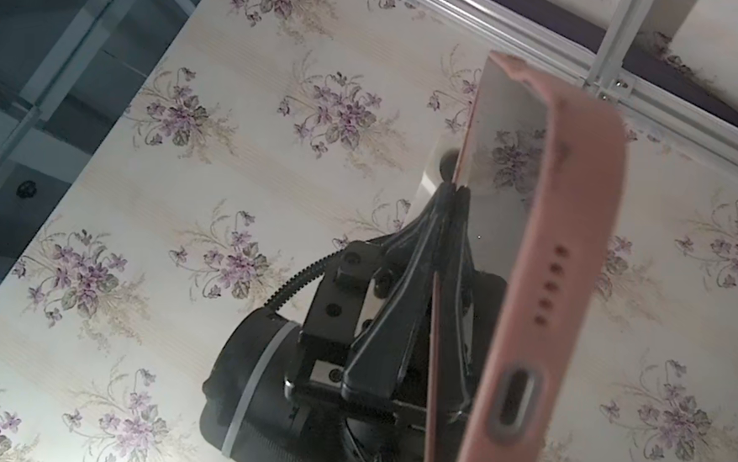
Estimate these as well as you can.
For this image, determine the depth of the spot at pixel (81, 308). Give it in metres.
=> 0.803 m
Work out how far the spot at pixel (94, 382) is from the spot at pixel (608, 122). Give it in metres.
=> 0.823 m
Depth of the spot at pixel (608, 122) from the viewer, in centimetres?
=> 6.8 cm
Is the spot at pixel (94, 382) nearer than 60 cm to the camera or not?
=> no
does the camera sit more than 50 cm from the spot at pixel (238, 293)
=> yes
